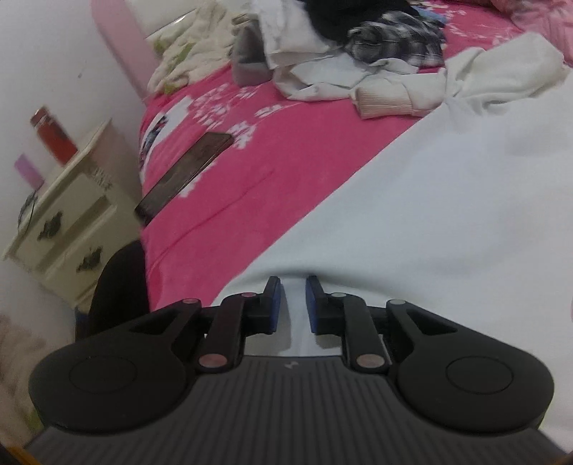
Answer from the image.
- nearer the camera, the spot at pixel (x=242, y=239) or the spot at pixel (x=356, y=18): The spot at pixel (x=242, y=239).
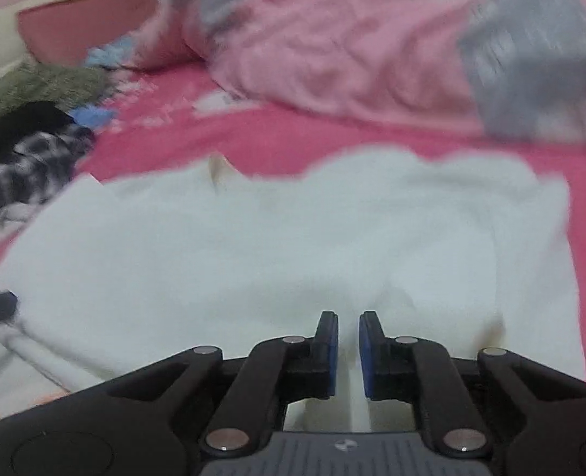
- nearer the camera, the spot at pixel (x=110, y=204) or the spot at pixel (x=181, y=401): The spot at pixel (x=181, y=401).
